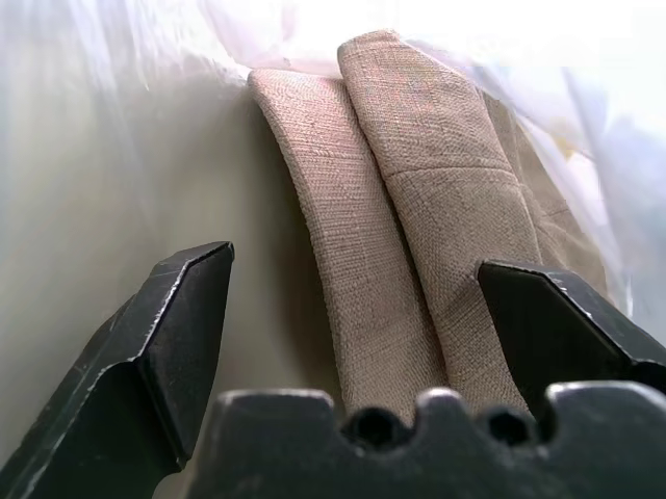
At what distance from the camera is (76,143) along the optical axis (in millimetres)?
92

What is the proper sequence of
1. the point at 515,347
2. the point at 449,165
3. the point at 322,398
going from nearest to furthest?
the point at 322,398, the point at 515,347, the point at 449,165

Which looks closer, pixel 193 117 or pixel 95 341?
pixel 95 341

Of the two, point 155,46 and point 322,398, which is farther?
point 155,46

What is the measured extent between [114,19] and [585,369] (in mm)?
130

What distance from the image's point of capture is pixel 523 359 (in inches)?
3.32

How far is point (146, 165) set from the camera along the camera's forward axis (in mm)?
103

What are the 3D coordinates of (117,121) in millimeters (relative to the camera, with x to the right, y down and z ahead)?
(-52, -31, 100)

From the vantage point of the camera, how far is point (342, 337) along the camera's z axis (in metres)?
0.095

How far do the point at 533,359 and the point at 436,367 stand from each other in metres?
0.038

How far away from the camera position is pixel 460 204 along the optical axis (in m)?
0.116

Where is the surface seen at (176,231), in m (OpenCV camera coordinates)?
(-0.039, -0.004, 0.105)

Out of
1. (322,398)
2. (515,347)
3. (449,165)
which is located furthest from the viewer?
(449,165)

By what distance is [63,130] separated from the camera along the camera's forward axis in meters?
0.091

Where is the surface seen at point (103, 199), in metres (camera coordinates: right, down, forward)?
(-0.052, -0.011, 0.094)

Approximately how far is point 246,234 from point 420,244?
1.94 inches

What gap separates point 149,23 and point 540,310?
0.119 meters

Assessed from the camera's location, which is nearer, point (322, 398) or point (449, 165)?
point (322, 398)

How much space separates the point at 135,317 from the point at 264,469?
0.032 metres

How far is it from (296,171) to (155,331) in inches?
2.09

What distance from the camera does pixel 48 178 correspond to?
8.7cm

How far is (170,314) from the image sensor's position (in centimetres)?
6.6

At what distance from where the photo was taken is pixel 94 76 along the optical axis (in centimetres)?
9.7
